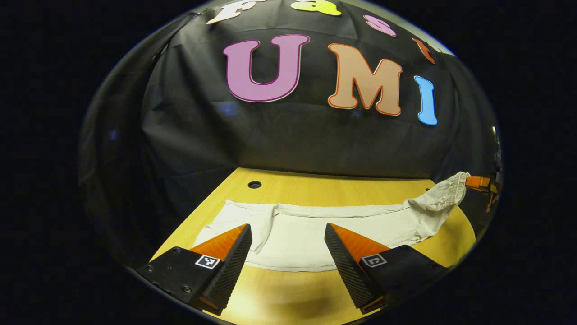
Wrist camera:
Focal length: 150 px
Say how far the spot at pixel (244, 93) is from the black cloth wall located at (279, 135). I need it in meters. Format: JSON
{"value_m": 0.227}
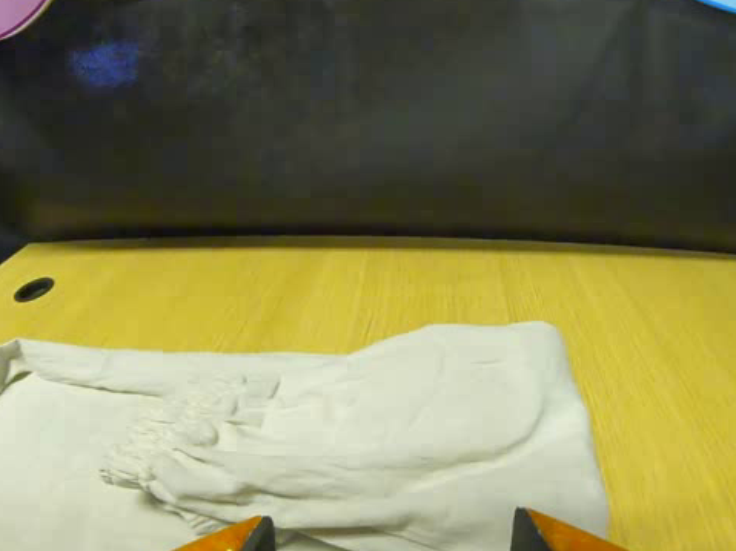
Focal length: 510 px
Say how far the spot at pixel (332, 26) is from the gathered waistband located at (185, 432). I need it in meters. Format: JSON
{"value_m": 0.400}
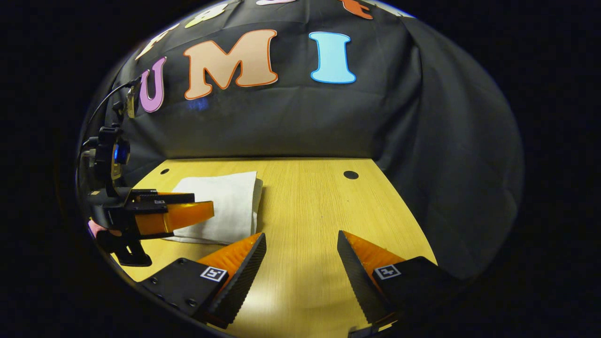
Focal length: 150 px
Say how far the spot at pixel (229, 270) is from the spot at pixel (405, 169). I need it in meters. Format: JSON
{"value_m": 0.812}
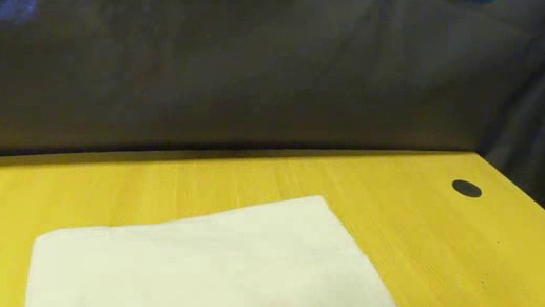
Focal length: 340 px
Say how far the spot at pixel (531, 212) is from the spot at pixel (528, 233). I need it in meters. Format: JSON
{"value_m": 0.067}
